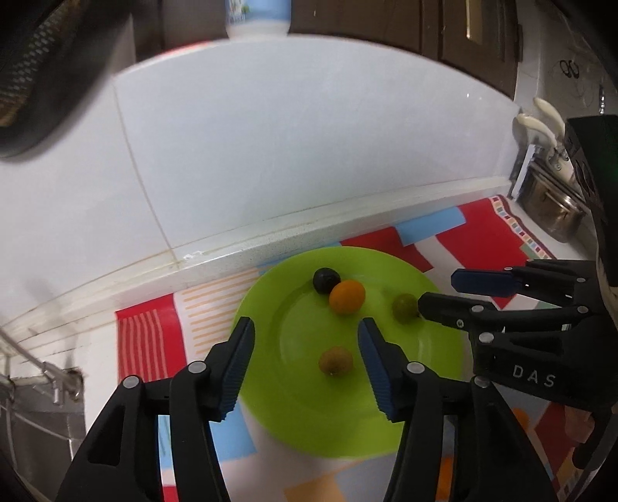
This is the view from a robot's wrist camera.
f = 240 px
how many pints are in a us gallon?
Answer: 8 pints
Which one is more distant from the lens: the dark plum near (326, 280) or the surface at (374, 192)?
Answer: the surface at (374, 192)
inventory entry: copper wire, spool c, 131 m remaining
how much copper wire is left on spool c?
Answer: there's 131 m of copper wire left on spool c.
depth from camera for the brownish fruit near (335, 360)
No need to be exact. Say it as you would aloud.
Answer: eighteen centimetres
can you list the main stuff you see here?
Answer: plate, round fruit-like items, patchwork cloth, sink, metal pot, black grippers
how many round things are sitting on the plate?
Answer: four of them
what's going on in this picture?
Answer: black gripper fingers are in front of a plate with some small round fruit-like things on it, set on a colorful patchwork cloth in a kitchen.
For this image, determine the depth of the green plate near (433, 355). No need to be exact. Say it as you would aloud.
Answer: nineteen centimetres
